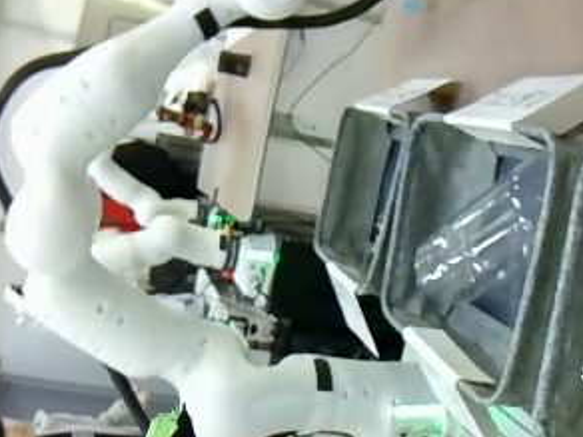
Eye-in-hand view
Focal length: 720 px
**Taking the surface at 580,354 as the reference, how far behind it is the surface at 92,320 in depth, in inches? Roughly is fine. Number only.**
15

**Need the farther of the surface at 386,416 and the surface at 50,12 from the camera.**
surface at 50,12

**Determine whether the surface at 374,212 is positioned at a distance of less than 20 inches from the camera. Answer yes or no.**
No

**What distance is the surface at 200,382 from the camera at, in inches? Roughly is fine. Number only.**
37

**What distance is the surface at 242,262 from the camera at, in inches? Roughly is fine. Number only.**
86

